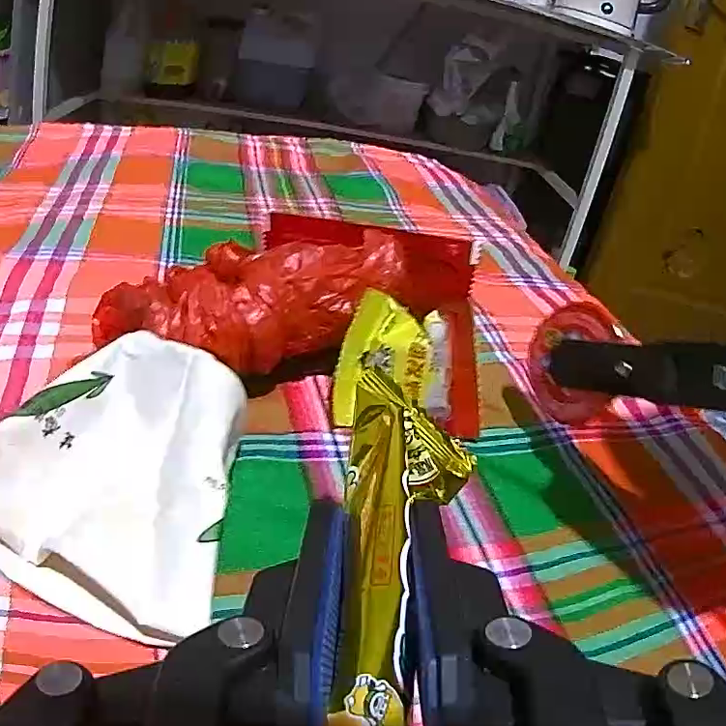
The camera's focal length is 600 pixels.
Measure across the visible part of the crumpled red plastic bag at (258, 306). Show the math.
Physical size ≈ 12.6 cm
Endpoints: (91, 323), (415, 292)
Size in the image = √((415 - 91)² + (323 - 292)²) = 325 px
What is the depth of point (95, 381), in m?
0.169
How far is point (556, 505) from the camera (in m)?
0.212
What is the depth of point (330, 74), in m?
1.170
